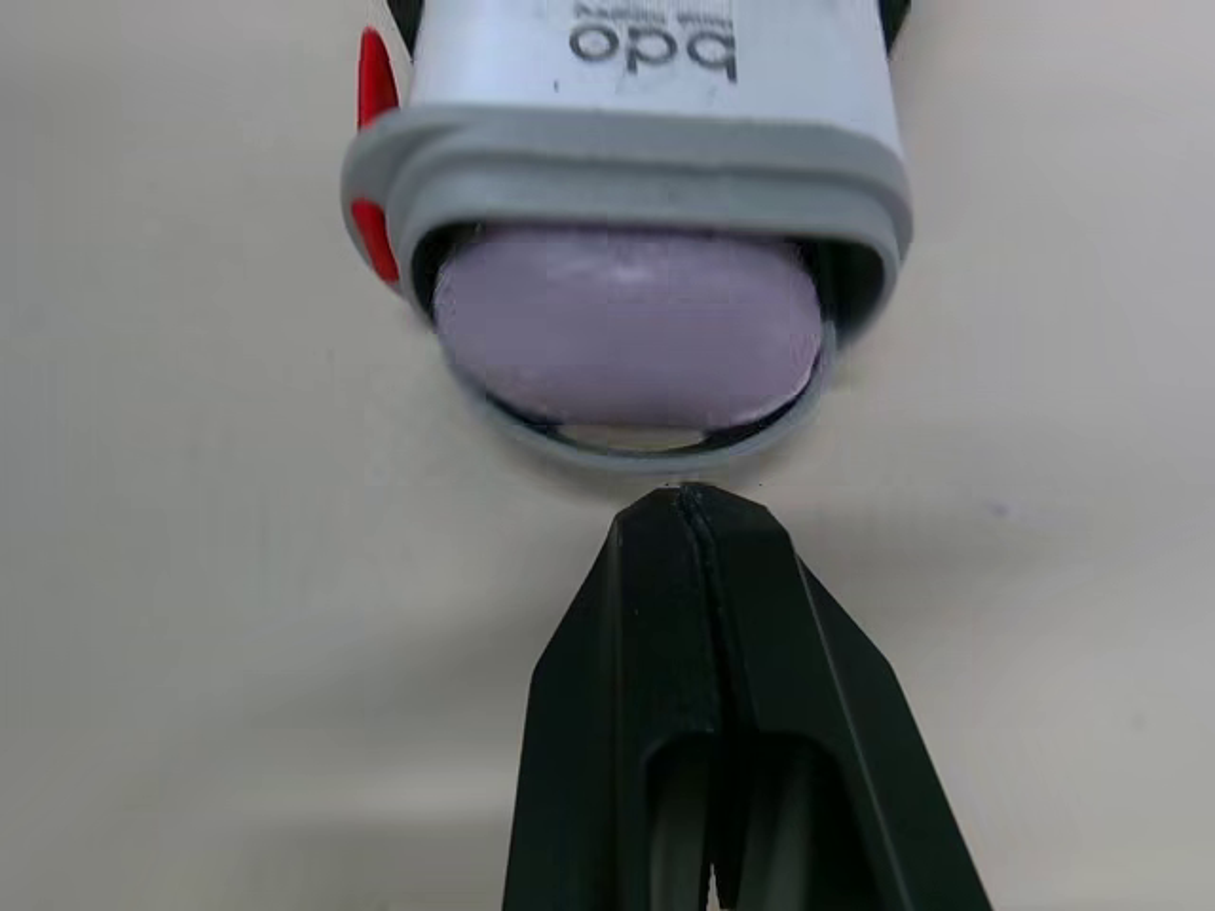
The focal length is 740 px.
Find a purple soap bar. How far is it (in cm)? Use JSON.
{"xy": [614, 327], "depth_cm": 8.5}
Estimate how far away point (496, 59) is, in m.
0.086
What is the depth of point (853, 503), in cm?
10.4
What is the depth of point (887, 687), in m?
0.064
